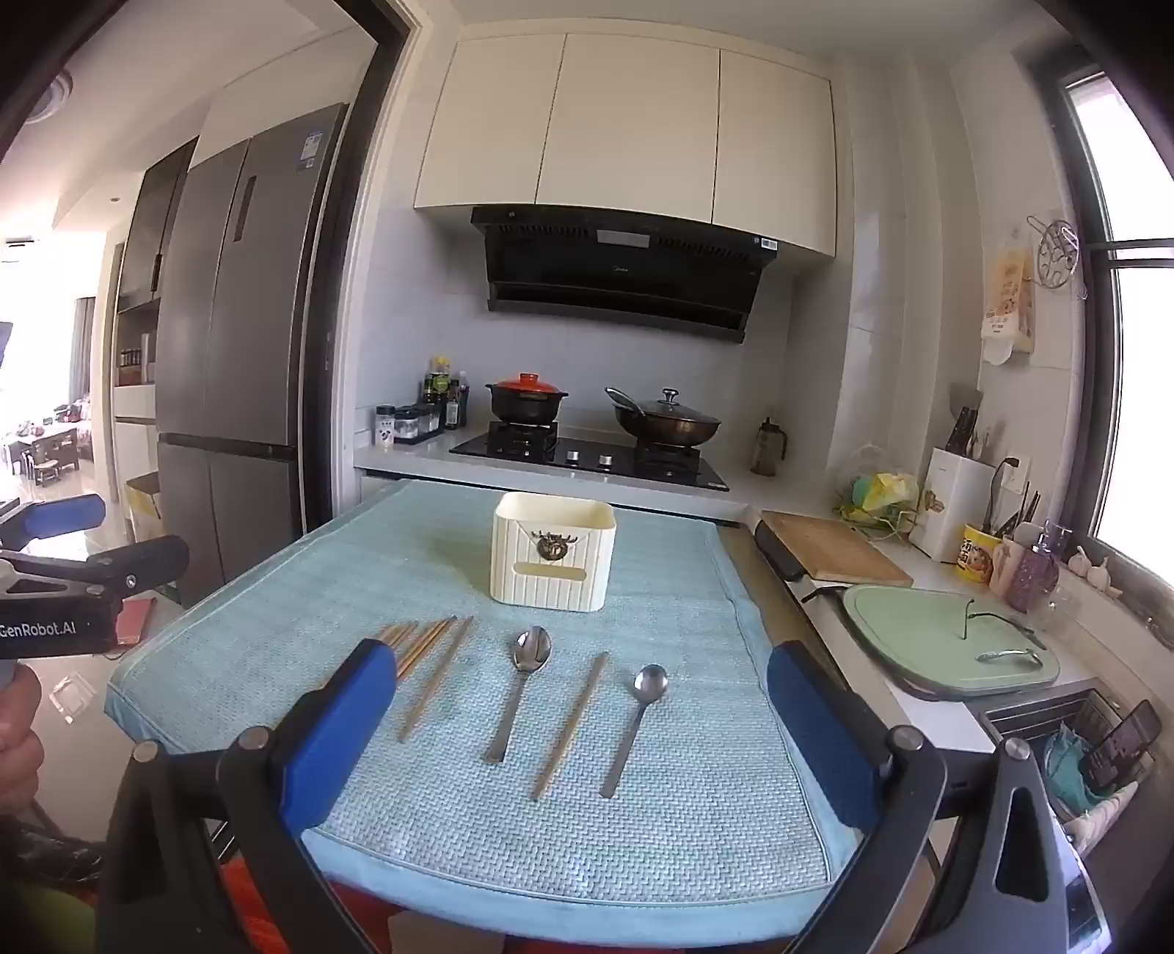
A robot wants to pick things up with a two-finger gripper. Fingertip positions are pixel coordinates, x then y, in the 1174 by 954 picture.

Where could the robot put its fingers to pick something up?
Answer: [[507, 647], [556, 661]]

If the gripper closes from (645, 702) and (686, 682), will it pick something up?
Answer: No

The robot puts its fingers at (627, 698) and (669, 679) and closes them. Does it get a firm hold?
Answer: Yes

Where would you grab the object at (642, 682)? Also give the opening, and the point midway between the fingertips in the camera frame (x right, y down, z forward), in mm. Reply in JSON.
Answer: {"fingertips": [[626, 683], [674, 694]], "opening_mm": 54, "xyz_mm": [76, 196, 457]}

